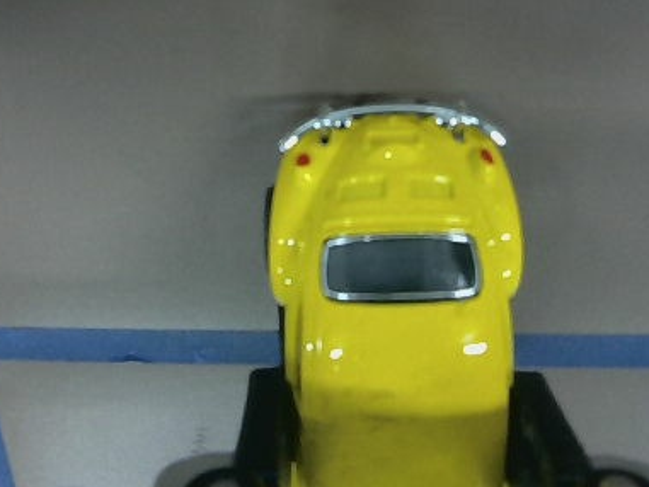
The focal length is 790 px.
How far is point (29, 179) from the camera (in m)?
0.169
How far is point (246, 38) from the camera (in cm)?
15.3
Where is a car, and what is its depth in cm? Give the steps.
Pixel: (394, 218)
Opposite edges: (281, 321), (510, 321)
Apparent size = 510 − 281 = 229 px
Actual size ≈ 4.0 cm
Distance = focal length × actual size ÷ apparent size = 790 × 4.0 ÷ 229 = 13.8 cm
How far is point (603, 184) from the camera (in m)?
0.165
